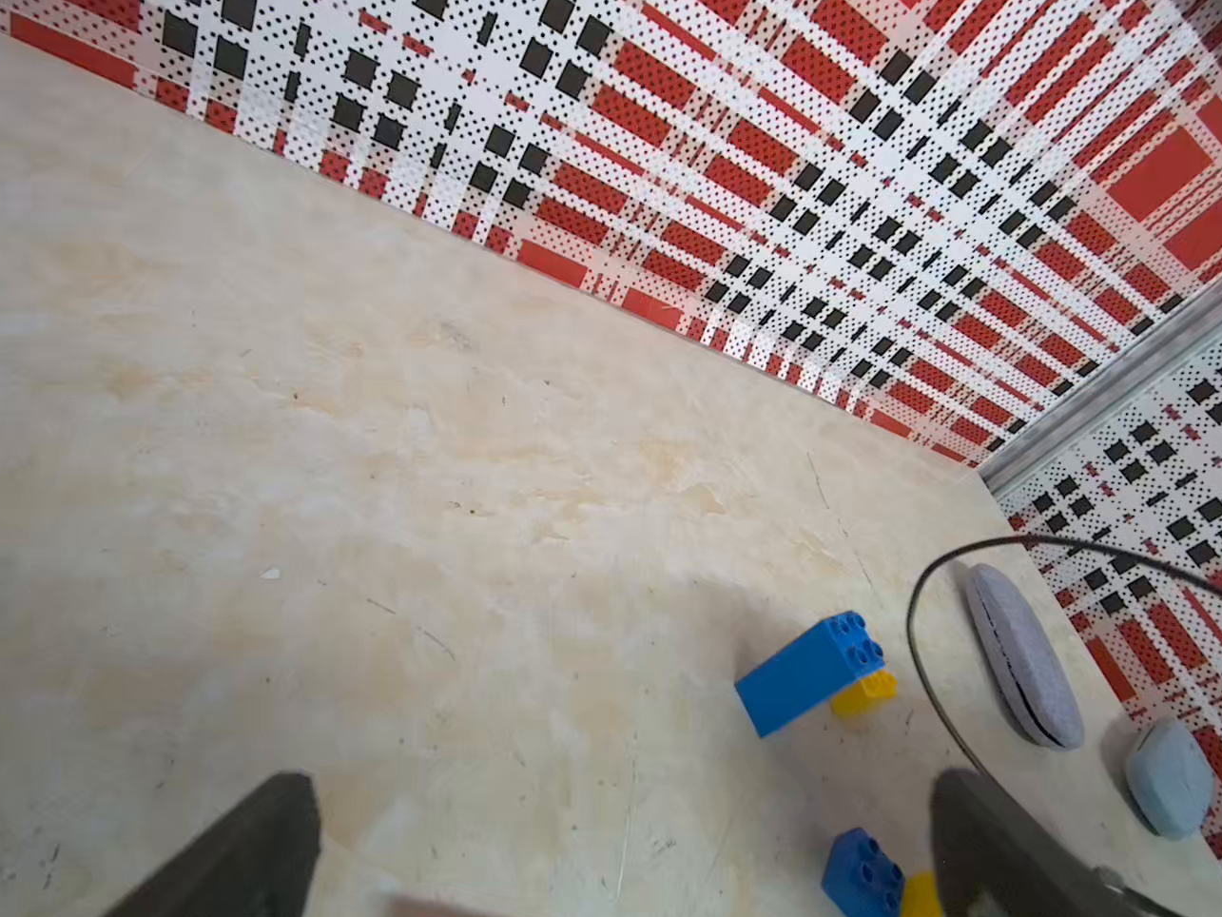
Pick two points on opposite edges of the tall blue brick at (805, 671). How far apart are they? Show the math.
True size: about 8.1 cm
Edge pixels: (745, 707), (867, 635)
Size in the image = sqrt((867 - 745)^2 + (707 - 635)^2) = 142 px
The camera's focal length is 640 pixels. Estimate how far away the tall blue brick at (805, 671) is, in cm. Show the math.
Depth = focal length * true size / size in the image = 640 * 8.1 / 142 = 36.5 cm
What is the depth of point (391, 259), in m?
0.46
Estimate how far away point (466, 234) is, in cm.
56.7
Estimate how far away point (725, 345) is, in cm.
69.9
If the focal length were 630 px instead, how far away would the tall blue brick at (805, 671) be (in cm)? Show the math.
Depth = focal length * true size / size in the image = 630 * 8.1 / 142 = 35.9 cm
